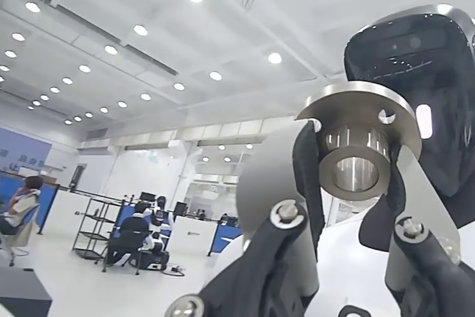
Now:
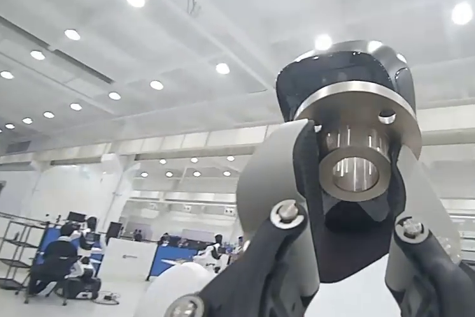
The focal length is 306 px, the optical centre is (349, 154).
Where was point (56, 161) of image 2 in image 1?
[129, 146]
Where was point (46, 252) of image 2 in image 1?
[121, 227]
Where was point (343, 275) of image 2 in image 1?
hidden
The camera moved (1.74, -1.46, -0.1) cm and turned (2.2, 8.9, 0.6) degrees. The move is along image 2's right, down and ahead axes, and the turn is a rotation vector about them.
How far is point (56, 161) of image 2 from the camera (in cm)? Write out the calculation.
Same point in image 1: (129, 146)
Lens distortion: too large to triangulate
Estimated depth ≈ 612.8 cm
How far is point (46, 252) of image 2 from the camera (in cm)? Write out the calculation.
Same point in image 1: (121, 227)
Lens distortion: too large to triangulate
Estimated depth ≈ 375.1 cm
